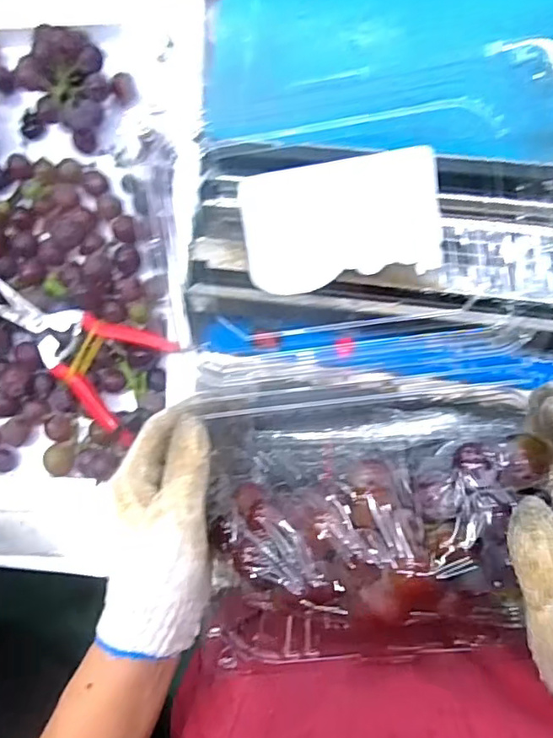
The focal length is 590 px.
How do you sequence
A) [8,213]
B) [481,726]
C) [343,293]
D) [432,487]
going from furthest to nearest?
[8,213] → [343,293] → [432,487] → [481,726]

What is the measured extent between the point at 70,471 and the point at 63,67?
33.9 cm

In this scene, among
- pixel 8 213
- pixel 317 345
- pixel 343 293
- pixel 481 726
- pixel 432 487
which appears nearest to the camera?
pixel 481 726

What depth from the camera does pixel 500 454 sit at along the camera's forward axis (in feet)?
0.996

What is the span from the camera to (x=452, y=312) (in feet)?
1.121

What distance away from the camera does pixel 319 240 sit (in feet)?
1.111

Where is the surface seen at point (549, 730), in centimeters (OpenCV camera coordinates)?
(11.8, 15.8, 25.2)

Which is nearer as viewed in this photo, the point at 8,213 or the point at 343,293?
the point at 343,293

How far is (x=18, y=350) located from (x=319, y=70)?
0.329m

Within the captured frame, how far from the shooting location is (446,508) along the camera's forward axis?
299 mm

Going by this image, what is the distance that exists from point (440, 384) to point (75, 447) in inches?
12.02

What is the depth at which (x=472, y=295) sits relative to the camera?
339 mm

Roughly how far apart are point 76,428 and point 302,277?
0.270m

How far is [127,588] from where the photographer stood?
303 mm

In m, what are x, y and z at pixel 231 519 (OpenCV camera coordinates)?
(-0.027, 0.089, 0.337)

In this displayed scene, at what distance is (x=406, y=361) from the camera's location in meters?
0.402

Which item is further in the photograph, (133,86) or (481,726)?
(133,86)

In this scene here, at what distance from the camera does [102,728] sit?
29.3cm

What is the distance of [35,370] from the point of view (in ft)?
1.644

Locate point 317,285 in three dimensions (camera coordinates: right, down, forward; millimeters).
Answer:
(22, -47, 343)

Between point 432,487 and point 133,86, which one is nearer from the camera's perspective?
point 432,487

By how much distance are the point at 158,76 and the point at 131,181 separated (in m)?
0.108

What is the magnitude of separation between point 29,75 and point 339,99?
0.283 metres
